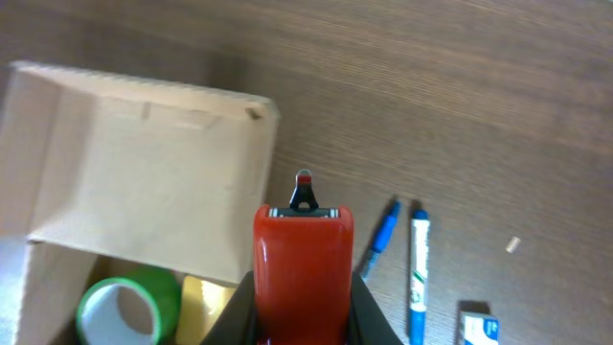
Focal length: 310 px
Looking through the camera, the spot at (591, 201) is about 30.8cm away.
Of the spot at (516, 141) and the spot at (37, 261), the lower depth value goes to the spot at (37, 261).
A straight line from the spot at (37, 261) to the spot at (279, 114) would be 25.9cm long.
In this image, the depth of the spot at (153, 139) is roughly 25.2cm.
